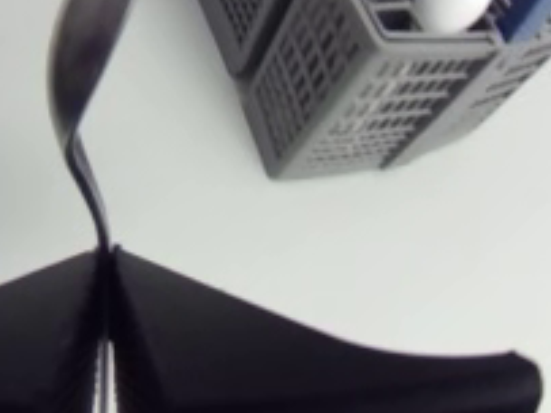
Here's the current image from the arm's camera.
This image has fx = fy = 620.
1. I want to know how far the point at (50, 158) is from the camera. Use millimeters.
275mm
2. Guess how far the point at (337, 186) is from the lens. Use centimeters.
32.4cm
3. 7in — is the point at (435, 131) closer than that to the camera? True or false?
False
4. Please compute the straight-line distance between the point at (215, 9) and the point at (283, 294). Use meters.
0.158m
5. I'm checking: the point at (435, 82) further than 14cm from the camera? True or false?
True
